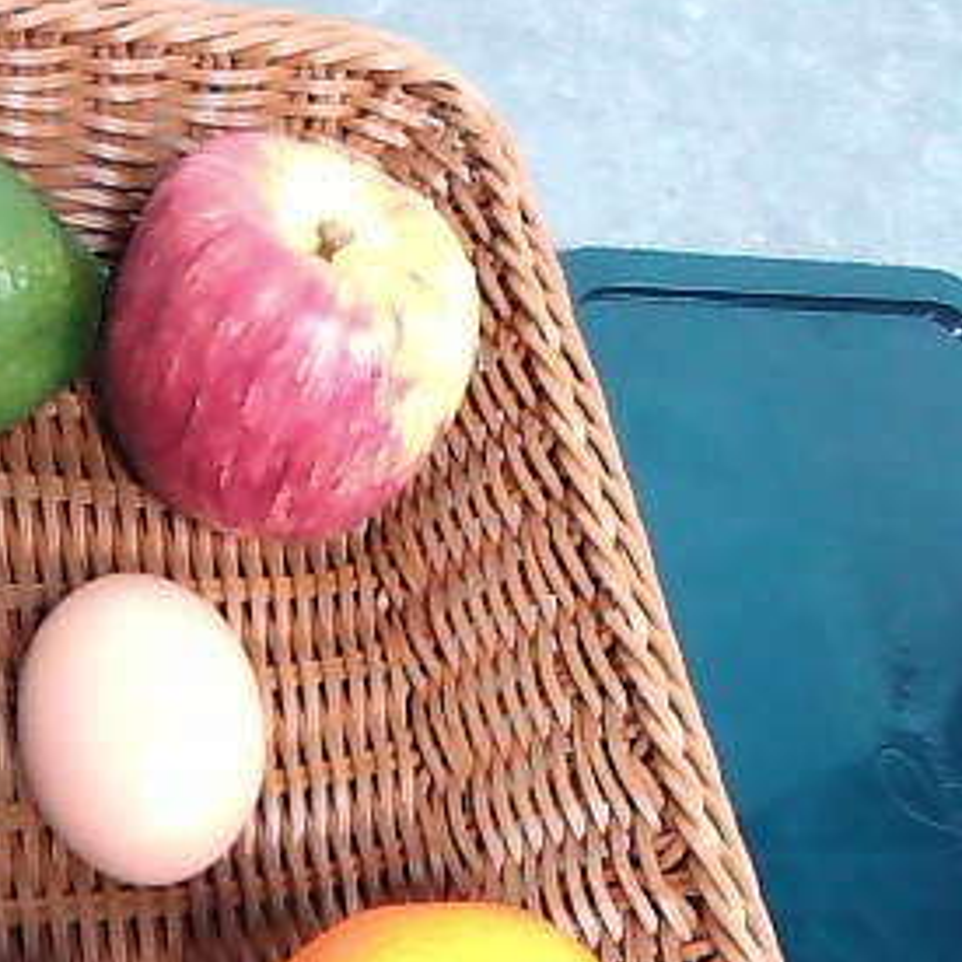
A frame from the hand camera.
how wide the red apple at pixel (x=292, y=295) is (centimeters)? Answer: Probably around 6.7 cm.
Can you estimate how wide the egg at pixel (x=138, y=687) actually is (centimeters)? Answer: It's about 4.3 cm across.
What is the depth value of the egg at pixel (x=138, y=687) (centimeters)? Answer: 27.9 cm from the camera.
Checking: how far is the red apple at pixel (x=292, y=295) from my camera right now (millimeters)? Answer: Around 285 mm.
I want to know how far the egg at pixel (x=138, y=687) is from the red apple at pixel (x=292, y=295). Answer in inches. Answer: That's roughly 3.0 in.
